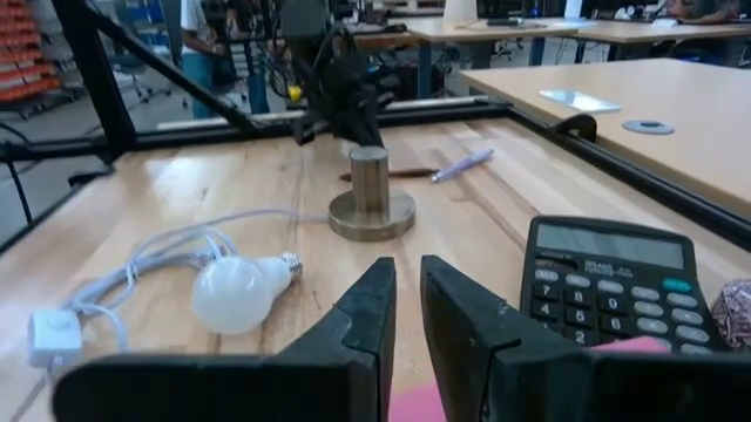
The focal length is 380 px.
the lightbulb width (real) = 6.7 centimeters.
farther one between the lightbulb and the pen at pixel <481, 156> = The pen.
